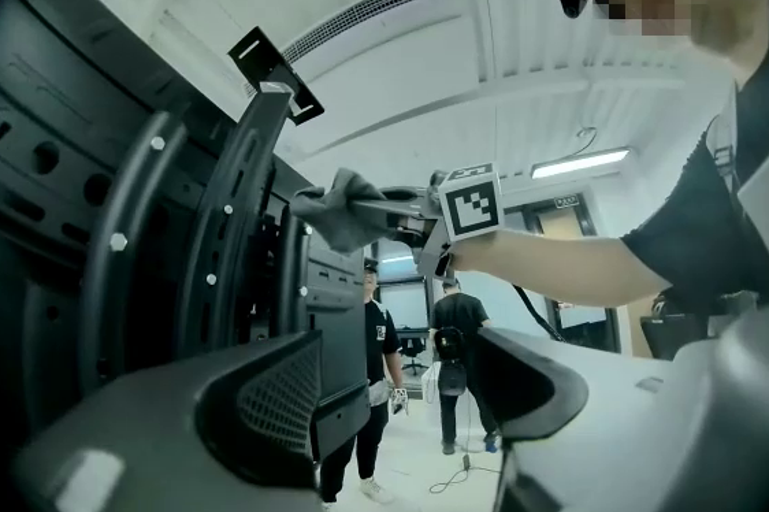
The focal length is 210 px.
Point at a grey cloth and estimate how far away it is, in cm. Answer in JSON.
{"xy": [323, 211], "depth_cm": 25.7}
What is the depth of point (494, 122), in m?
1.84
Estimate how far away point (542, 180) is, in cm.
259.6
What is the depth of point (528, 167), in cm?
253.8
